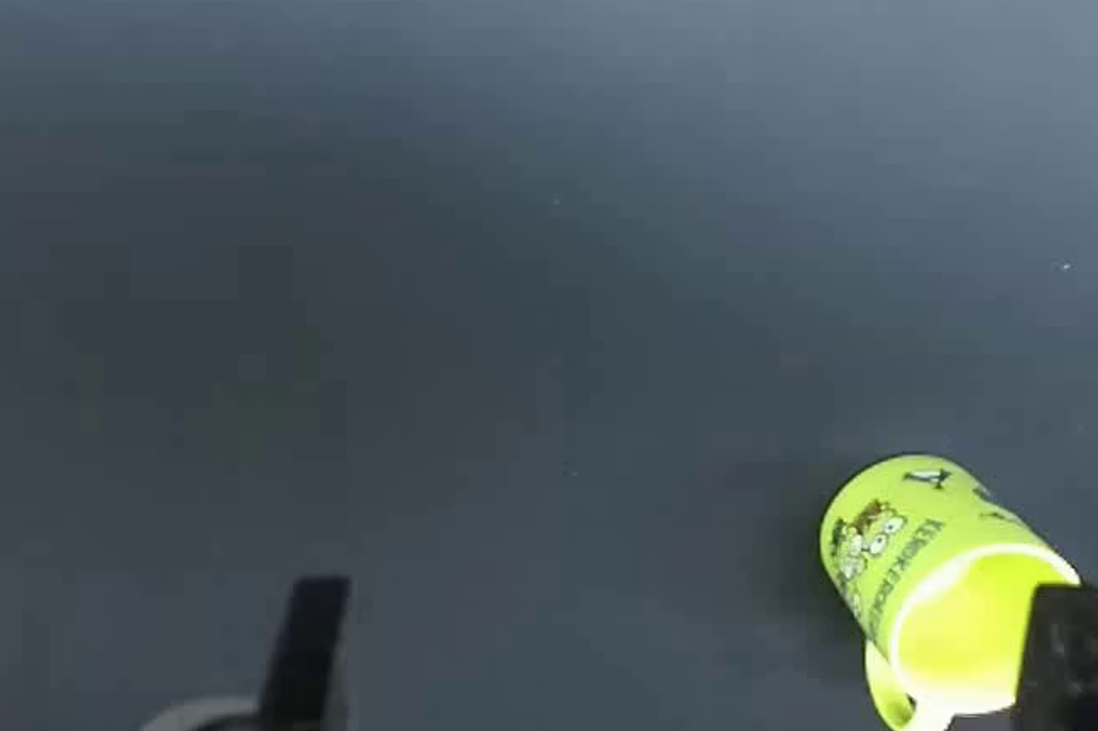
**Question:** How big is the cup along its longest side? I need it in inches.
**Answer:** I'd guess 4.9 inches.

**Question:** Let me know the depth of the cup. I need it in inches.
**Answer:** That's 20.5 inches.

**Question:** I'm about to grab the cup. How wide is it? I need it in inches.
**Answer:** Somewhere near 3.4 inches.

